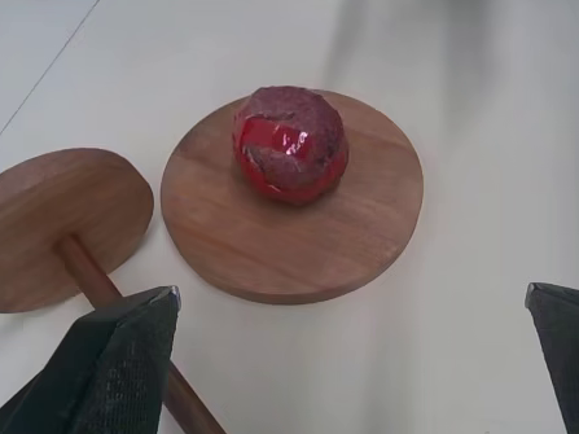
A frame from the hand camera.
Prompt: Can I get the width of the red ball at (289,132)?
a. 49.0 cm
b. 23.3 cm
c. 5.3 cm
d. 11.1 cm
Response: c

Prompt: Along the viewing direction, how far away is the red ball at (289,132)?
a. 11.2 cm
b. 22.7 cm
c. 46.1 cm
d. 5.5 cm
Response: b

